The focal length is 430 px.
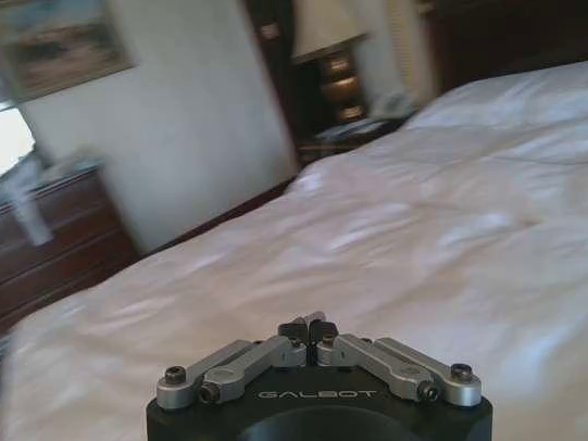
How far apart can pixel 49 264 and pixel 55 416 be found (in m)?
2.060

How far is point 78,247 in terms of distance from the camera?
262.4 cm

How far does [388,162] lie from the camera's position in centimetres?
134.6

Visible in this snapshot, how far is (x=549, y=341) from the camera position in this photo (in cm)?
57.4

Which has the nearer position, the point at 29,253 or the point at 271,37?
the point at 29,253

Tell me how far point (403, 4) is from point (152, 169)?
2.091 meters

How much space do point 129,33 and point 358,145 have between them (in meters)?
2.039

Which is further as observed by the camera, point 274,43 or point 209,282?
point 274,43

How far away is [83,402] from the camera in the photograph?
789mm

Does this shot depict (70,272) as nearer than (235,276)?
No

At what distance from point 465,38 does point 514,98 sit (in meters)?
0.579

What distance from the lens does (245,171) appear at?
145.08 inches

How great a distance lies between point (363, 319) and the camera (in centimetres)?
73.9

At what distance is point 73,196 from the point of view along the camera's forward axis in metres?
2.577

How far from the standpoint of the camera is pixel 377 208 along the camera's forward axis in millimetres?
1190

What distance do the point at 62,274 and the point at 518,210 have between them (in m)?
2.575

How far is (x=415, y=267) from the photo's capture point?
0.841 metres

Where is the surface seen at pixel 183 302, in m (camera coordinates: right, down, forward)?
(-0.274, 0.203, 1.045)

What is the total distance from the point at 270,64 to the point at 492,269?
10.340 feet

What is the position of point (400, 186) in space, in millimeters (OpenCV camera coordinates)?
(297, -95, 1209)

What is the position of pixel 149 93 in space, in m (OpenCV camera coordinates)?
(-1.088, -0.951, 3.205)

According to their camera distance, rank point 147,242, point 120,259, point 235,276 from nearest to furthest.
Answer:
1. point 235,276
2. point 120,259
3. point 147,242

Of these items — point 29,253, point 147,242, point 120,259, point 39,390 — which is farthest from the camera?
point 147,242
